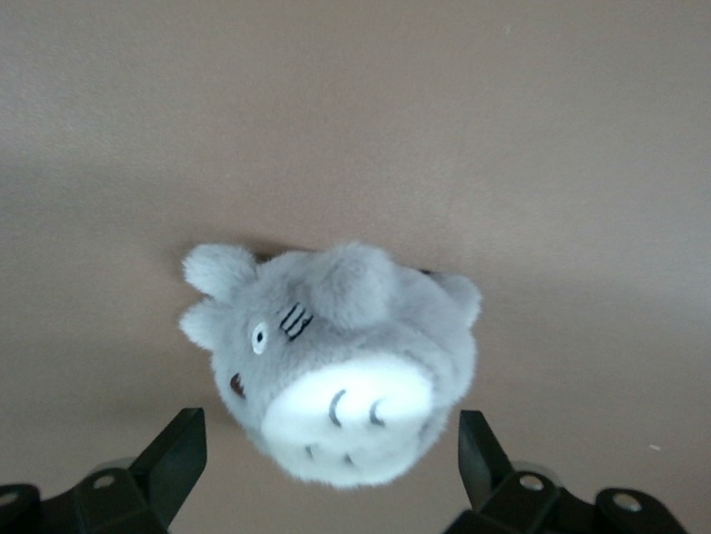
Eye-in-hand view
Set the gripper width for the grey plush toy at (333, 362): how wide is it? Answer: Approx. 3.8 inches.
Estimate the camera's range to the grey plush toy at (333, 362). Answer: Approx. 4.7 inches.
